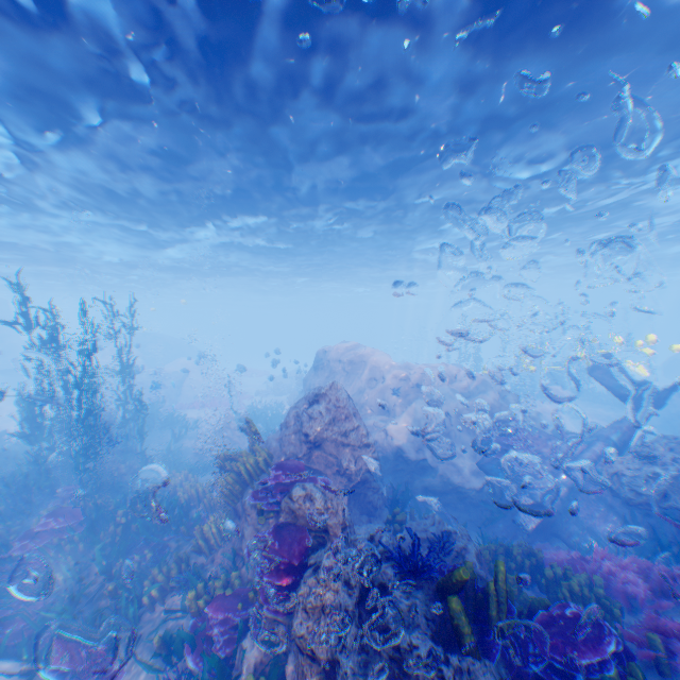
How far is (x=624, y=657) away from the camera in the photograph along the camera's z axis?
4613 millimetres

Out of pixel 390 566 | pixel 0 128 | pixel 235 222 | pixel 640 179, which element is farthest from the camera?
pixel 235 222

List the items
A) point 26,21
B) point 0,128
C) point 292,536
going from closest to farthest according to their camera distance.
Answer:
point 292,536, point 26,21, point 0,128

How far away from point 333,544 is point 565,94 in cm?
1261

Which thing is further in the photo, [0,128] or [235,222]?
[235,222]

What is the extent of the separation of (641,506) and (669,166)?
45.3ft

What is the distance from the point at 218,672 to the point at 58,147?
49.8 feet

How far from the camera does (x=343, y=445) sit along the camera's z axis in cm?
948

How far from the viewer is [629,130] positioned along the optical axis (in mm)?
11383

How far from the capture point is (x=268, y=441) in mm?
10625

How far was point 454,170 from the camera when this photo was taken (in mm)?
13938

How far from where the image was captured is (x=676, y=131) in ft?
37.8

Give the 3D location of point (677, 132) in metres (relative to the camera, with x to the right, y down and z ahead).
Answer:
(11.50, -7.08, 11.59)

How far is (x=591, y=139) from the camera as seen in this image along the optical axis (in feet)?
39.1

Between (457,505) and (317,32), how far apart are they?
48.3 feet

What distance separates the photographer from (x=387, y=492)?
1052cm

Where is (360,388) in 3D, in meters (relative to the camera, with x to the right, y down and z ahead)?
(1.08, 2.53, 17.77)

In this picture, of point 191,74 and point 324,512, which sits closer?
point 324,512

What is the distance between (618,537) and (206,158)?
18505mm

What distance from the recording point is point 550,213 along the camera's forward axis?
64.1ft

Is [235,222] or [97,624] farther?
[235,222]

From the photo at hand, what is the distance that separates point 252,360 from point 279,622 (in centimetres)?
7675

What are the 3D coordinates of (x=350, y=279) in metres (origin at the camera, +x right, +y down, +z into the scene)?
(1.27, -7.58, 42.91)
